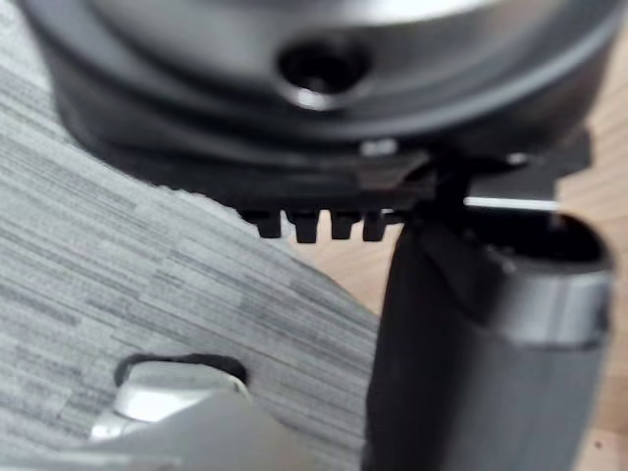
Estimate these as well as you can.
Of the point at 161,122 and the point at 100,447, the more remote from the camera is the point at 100,447.
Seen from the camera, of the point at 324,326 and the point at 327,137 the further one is the point at 324,326.
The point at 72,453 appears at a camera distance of 9.6 centimeters.
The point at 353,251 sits 47.6 centimeters from the camera.
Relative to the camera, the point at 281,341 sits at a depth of 55.5 centimeters.
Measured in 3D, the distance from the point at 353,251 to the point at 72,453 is 40.7 centimeters.
